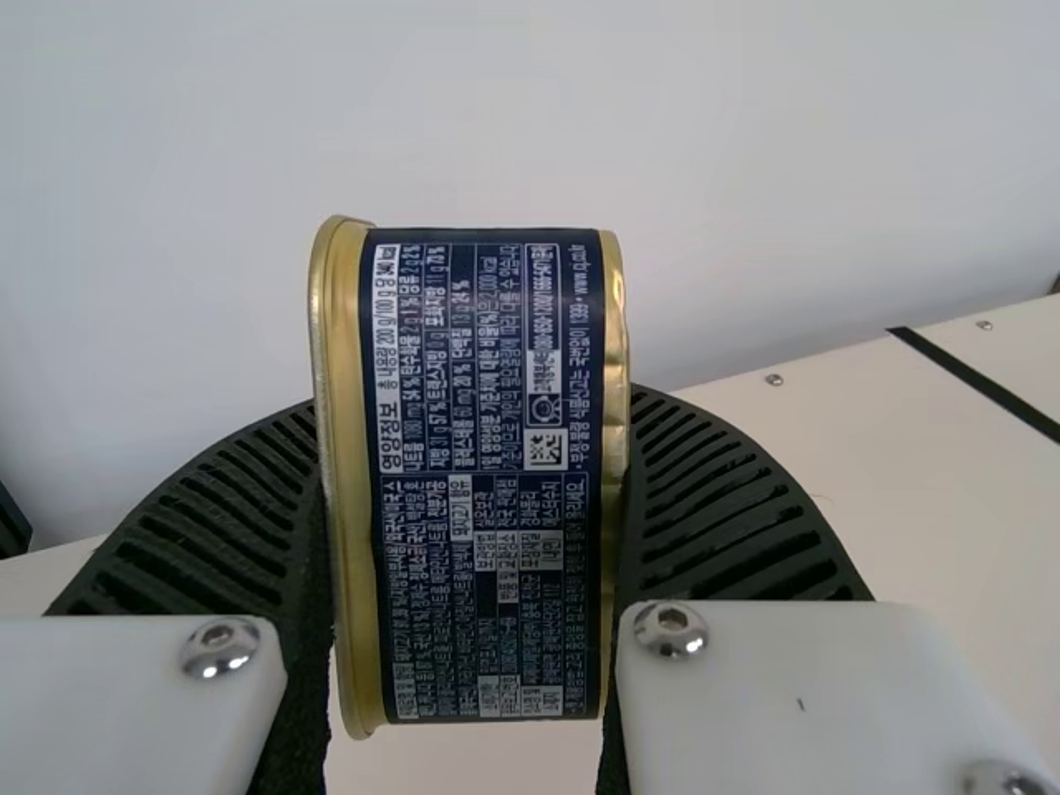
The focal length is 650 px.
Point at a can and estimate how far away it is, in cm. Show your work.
Pixel: (479, 482)
Edge pixels: (462, 229), (493, 720)
Size in the image = sqrt((493 - 462)^2 + (720 - 229)^2) = 492 px
Real size: about 8.1 cm
Depth = focal length * real size / size in the image = 650 * 8.1 / 492 = 10.7 cm
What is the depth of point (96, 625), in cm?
6.8
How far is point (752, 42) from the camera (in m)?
0.45
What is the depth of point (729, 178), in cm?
51.1
